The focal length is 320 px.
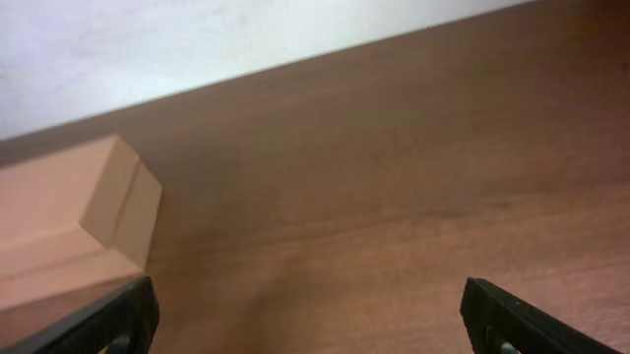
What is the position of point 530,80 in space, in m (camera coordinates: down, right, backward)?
(-0.132, 0.301, -0.437)

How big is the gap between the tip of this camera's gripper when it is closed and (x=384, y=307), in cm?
21.4

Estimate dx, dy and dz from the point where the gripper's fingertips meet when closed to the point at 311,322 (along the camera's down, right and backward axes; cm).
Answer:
(9.7, 0.0, -19.2)

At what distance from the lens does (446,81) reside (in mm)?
476

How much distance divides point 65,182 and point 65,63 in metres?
0.378

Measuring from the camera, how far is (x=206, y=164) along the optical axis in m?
0.470

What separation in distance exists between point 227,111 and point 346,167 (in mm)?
263

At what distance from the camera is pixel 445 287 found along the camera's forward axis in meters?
0.281

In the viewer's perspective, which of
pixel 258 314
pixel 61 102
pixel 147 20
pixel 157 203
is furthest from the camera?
pixel 61 102

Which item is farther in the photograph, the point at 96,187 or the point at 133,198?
the point at 133,198

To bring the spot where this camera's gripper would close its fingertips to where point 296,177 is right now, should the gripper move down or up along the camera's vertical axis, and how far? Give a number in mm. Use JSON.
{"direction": "up", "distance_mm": 33}

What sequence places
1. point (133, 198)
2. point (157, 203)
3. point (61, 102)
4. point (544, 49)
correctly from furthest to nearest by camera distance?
point (61, 102) → point (544, 49) → point (157, 203) → point (133, 198)

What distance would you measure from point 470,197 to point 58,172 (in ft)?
1.500

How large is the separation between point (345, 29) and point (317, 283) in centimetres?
48.2

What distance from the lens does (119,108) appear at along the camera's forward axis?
2.168ft

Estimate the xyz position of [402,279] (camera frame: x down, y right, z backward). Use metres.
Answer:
(0.096, 0.083, -0.294)

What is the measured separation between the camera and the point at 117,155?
366 millimetres

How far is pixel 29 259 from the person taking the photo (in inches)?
12.09

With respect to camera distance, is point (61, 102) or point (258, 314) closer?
point (258, 314)

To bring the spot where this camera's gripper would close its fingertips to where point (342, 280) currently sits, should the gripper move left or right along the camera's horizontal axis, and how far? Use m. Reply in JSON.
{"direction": "right", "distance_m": 0.029}

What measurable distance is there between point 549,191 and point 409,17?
422mm

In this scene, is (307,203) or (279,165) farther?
(279,165)

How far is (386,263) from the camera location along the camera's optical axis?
1.012ft

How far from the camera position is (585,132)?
0.358 m

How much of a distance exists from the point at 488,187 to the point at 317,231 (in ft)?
0.621

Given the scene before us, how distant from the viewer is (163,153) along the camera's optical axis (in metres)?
0.515

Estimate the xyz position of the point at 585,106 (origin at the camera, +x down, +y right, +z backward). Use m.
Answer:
(-0.084, 0.332, -0.384)
